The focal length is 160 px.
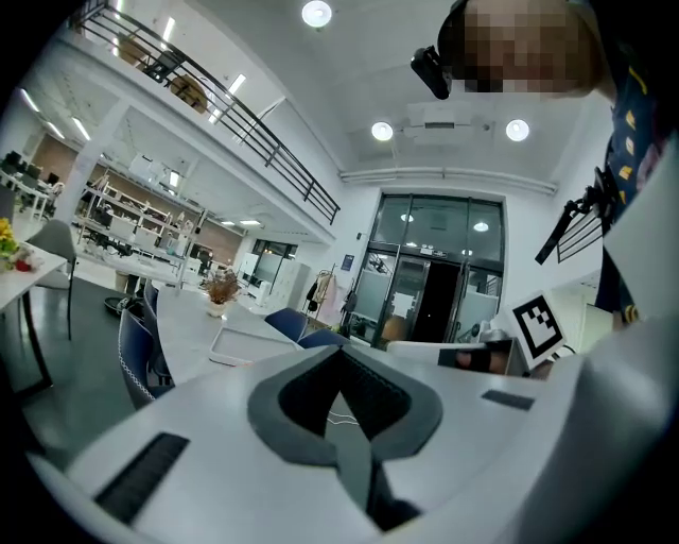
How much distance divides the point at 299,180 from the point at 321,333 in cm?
384.8

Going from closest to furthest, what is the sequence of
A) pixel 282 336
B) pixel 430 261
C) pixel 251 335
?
pixel 251 335
pixel 282 336
pixel 430 261

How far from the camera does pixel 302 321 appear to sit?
1.27m

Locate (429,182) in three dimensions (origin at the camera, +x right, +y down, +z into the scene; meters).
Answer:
(2.525, -2.472, 3.805)

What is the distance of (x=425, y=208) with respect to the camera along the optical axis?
410.3cm

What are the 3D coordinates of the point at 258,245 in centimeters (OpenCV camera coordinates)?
(-356.4, -111.1, 669.1)

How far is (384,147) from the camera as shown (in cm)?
402.7

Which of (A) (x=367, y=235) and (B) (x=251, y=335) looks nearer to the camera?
(B) (x=251, y=335)

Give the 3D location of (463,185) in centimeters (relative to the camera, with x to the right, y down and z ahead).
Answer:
(329.8, -226.5, 333.3)

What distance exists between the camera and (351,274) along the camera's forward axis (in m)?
4.26

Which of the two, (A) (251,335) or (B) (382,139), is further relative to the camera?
(B) (382,139)

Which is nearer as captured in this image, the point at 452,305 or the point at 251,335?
the point at 251,335

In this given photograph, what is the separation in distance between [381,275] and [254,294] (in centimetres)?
448.3

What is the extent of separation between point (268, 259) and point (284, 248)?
2.886 ft

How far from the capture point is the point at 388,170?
4033mm

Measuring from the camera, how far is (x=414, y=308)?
357.0 cm

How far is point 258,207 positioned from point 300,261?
214.7 centimetres

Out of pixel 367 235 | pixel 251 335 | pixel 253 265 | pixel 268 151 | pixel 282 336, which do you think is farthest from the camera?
pixel 253 265

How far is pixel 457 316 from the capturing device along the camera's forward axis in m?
2.56

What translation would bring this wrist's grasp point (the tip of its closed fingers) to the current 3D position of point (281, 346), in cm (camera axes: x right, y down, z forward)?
(-29.7, 33.4, 64.0)

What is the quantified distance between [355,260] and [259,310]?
3132 mm

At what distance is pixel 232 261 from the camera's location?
6556 millimetres

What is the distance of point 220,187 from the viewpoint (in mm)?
3176

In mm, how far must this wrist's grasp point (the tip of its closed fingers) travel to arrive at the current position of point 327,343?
1030

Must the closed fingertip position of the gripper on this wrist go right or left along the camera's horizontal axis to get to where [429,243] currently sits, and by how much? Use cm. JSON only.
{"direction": "right", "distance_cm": 235.7}

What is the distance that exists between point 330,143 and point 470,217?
4.46 m

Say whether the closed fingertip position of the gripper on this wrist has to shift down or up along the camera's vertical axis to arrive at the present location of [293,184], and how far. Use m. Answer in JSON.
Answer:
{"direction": "up", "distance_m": 2.092}
